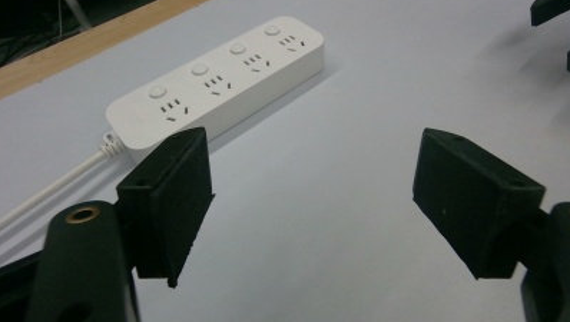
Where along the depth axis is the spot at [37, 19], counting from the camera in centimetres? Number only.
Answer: 164
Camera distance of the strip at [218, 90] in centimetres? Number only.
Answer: 26
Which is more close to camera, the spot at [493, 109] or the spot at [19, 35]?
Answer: spot at [493, 109]
